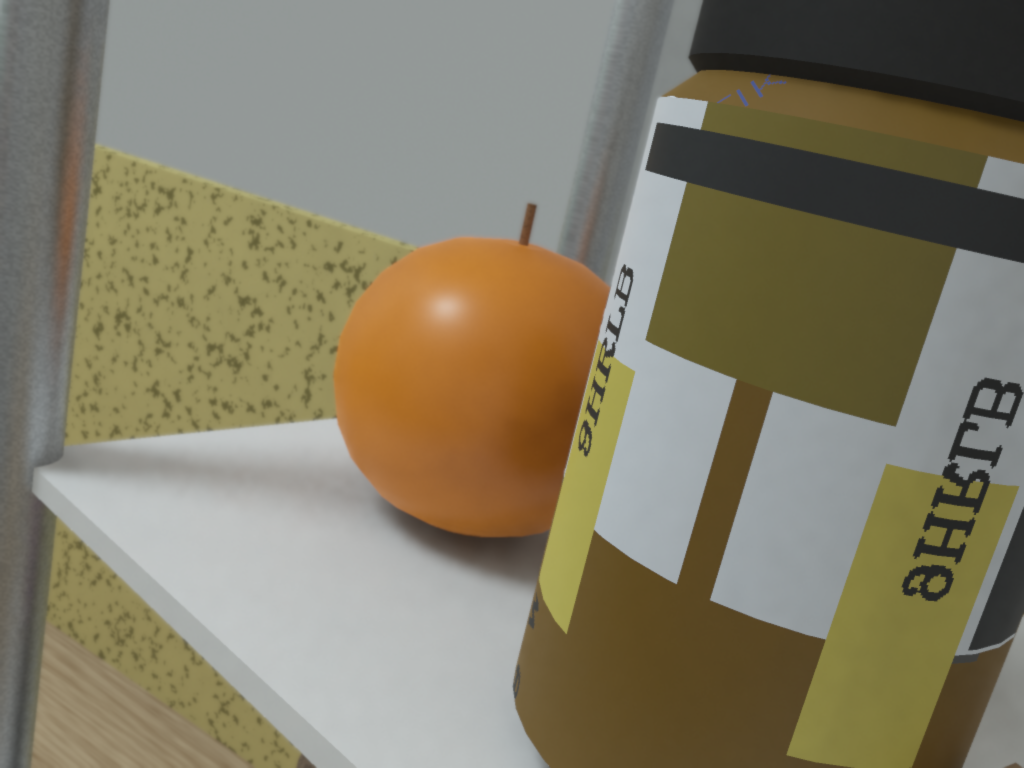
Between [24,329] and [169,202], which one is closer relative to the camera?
[24,329]

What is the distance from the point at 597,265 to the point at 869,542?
25.0cm

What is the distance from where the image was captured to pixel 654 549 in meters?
0.140

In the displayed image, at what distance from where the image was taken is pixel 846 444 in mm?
125

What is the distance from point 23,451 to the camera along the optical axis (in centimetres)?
22.9

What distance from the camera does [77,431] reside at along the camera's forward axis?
881mm

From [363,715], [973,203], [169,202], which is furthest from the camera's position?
[169,202]

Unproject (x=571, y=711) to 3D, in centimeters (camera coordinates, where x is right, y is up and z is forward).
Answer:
(0.9, -5.1, 15.3)

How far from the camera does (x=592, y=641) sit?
149mm

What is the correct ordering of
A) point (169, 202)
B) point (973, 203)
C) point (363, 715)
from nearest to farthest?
point (973, 203) → point (363, 715) → point (169, 202)

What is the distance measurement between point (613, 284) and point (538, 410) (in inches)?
2.39

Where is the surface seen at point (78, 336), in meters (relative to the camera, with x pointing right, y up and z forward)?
(-0.385, 0.042, 0.864)

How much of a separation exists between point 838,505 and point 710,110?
55 millimetres

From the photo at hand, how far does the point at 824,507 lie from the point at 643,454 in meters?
0.026

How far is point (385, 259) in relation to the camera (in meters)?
0.678

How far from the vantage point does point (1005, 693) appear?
230 mm

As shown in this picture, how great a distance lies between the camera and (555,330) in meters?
0.215

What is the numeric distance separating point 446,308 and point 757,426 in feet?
0.331

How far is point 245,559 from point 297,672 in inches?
1.68

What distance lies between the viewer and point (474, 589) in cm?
22.2

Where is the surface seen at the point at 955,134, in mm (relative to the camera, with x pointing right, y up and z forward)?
(53, 30, 116)

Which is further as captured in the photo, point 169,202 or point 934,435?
point 169,202
